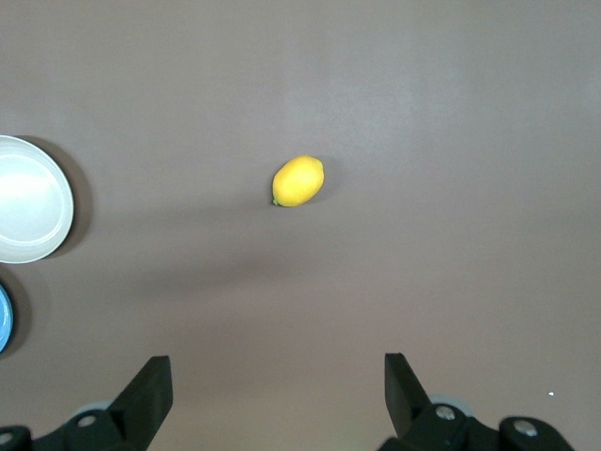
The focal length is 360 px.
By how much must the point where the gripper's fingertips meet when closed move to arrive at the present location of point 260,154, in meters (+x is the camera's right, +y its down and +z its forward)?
(-0.056, -0.174, 0.409)

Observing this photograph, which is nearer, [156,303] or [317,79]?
[317,79]

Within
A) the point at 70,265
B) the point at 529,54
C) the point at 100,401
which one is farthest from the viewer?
the point at 100,401

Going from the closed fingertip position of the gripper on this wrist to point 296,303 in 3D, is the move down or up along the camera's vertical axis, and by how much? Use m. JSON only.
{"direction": "down", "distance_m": 0.070}

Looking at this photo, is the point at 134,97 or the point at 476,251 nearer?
the point at 134,97

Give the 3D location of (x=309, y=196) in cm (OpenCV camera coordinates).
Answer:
(1.0, -4.5, 54.0)

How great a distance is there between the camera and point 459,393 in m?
0.65

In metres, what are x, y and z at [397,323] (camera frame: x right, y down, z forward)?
(0.164, 0.167, 0.628)

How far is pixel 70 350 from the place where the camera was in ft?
2.10

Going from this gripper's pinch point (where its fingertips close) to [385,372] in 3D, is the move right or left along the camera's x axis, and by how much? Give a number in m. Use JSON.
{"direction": "right", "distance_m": 0.045}

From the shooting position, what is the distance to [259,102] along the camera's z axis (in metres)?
0.56

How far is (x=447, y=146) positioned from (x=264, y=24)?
335 mm

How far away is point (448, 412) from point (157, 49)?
1.977 ft

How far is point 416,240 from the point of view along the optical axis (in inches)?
23.62

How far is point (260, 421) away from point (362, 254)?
0.36 metres

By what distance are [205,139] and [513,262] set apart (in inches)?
21.45

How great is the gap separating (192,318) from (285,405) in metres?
0.23

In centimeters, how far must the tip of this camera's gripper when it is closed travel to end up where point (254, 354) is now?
50.9

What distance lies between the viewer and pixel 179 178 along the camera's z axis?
1.904ft

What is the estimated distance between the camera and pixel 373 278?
61.3cm

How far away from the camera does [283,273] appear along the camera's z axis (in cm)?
61.1

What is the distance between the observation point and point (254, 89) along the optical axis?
1.816 feet

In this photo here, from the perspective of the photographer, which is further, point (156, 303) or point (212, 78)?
point (156, 303)

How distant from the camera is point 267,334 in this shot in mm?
633

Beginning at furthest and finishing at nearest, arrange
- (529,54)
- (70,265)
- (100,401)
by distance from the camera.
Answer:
(100,401) > (70,265) > (529,54)

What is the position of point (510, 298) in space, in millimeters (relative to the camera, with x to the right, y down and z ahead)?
(356, 122, 619)

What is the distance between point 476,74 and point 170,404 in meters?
0.60
